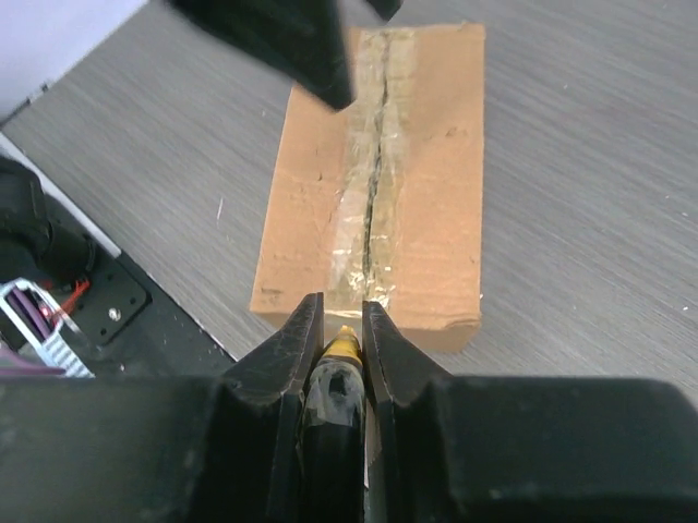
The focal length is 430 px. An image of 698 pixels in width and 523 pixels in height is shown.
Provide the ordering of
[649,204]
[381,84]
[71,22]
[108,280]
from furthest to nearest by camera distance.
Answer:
[71,22]
[108,280]
[649,204]
[381,84]

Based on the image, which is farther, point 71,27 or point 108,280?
point 71,27

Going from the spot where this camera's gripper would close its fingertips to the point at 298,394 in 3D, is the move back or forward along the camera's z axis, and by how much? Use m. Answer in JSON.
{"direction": "back", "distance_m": 0.078}

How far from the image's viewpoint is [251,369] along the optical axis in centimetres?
8.4

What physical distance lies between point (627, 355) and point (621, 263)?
0.274ft

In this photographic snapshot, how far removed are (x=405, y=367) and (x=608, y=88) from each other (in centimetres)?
48.8

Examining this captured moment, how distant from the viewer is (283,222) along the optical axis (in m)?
0.326

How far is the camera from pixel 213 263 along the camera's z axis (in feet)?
1.435

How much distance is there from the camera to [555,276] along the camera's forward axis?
388 millimetres

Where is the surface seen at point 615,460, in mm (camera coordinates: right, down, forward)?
(19, 14, 30)

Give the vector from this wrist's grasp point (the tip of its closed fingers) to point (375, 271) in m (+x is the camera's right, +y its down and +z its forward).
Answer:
(0.021, -0.010, 0.155)

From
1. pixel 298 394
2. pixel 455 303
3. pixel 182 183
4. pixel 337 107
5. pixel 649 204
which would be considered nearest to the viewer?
pixel 298 394

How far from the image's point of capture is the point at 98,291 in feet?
1.427

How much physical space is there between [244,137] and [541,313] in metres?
0.361

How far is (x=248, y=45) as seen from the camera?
0.171m

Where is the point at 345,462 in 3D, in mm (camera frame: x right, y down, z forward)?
(-1, 38, 80)

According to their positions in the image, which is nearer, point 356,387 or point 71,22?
point 356,387

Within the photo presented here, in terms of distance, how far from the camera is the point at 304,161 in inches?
13.46

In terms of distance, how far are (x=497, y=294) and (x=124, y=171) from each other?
0.430m

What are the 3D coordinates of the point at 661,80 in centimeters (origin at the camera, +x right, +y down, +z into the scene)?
(32.4, -18.9, 44.1)

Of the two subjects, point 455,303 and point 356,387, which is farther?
point 455,303

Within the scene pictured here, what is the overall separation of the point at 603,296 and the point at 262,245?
0.985ft

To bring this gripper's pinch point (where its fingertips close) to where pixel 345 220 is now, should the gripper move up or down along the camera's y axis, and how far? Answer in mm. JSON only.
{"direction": "up", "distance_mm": 48}

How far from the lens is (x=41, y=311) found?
44.2 centimetres

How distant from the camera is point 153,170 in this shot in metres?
0.486

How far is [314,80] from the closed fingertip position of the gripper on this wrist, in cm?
10.2

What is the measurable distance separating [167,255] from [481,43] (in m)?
0.363
